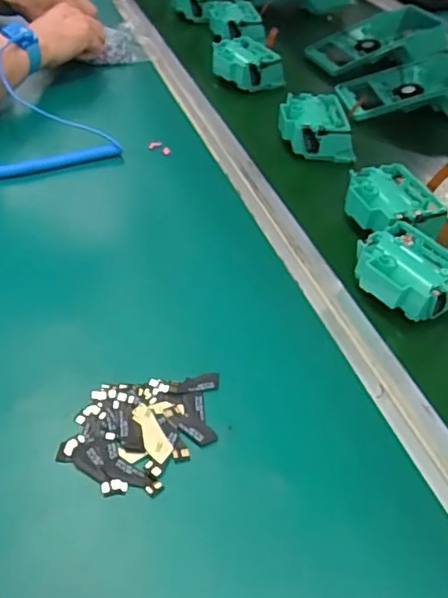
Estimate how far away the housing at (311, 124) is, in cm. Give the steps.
Edge pixels: (277, 128), (351, 128)
Physical size ≈ 8.1 cm
Size in pixels = 351 - 277 = 74 px
Focal length ≈ 550 px
Distance = focal length · physical size / size in pixels = 550 · 8.1 / 74 = 60.2 cm
